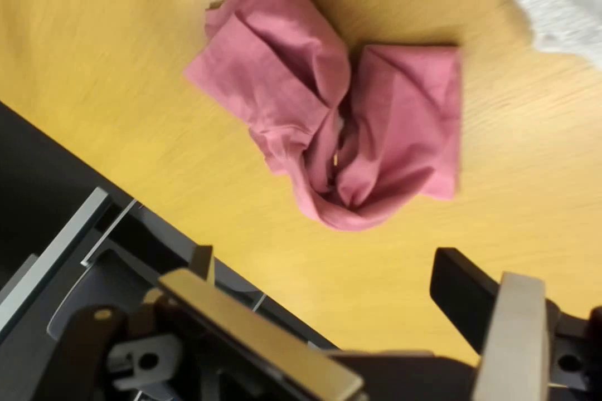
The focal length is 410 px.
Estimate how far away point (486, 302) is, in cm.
12.6
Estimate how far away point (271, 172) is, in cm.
47.4
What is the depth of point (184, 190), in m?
0.608
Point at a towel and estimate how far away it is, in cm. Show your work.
Position in the image: (355, 131)
Endpoints: (185, 70), (458, 158)
Apparent size = sqrt((458 - 185)^2 + (158 - 70)^2) = 287 px
Actual size ≈ 25.4 cm
Depth = focal length * actual size / apparent size = 410 * 25.4 / 287 = 36.3 cm
